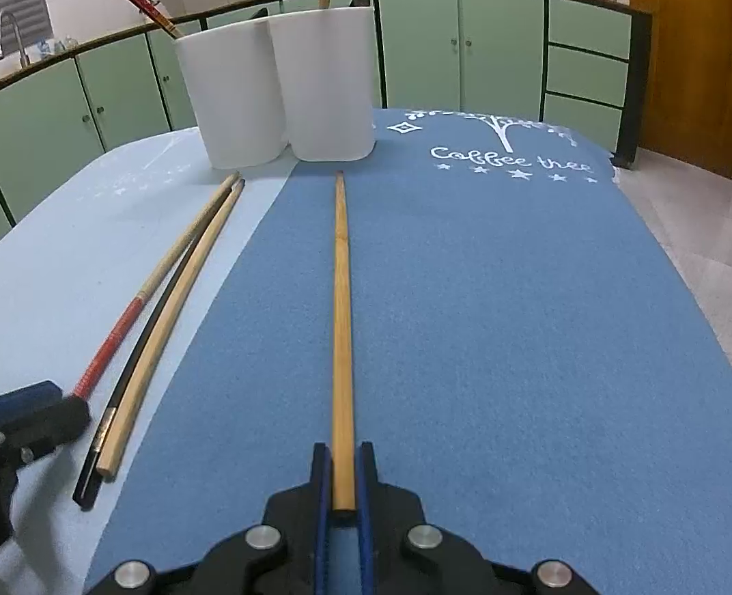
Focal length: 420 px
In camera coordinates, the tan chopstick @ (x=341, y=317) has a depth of 0.170 m.
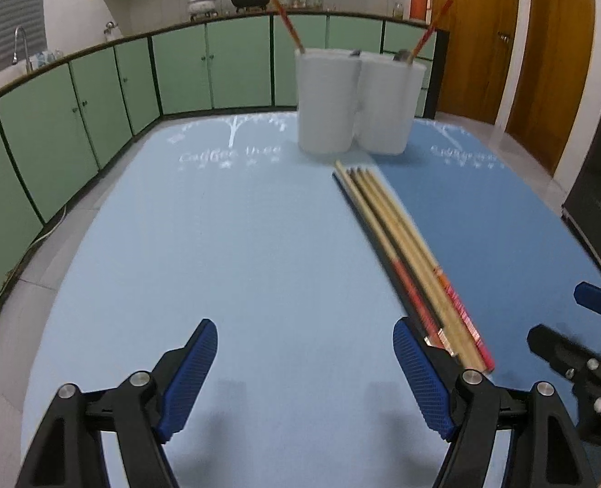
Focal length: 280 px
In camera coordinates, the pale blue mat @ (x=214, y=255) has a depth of 0.209 m.
